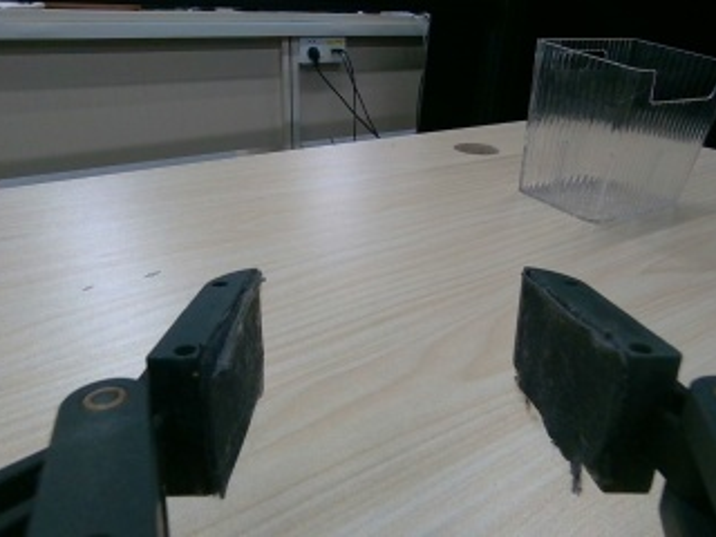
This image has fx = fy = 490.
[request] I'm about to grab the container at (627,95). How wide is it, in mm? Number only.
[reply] 123
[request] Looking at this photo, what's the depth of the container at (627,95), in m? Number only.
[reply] 0.304
